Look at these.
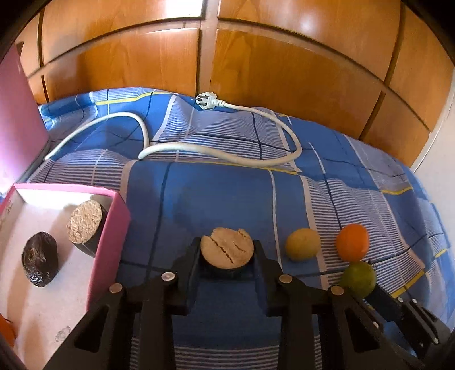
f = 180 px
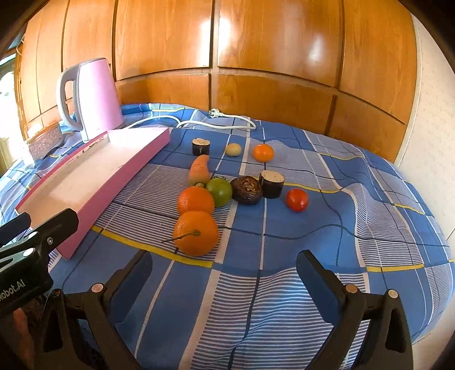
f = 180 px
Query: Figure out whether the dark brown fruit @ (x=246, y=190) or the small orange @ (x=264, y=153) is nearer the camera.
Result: the dark brown fruit
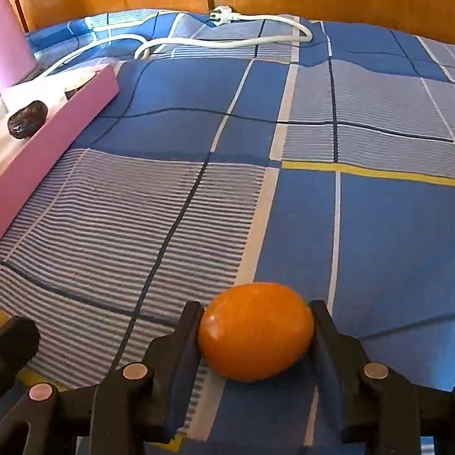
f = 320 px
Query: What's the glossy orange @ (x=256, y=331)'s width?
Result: 38 mm
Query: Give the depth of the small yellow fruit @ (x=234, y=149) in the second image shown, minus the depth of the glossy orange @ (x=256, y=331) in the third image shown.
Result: 210 mm
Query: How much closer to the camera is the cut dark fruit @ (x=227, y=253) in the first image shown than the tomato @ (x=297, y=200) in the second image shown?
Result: 103 mm
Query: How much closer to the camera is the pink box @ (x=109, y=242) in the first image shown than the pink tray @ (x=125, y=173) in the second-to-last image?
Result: 130 mm
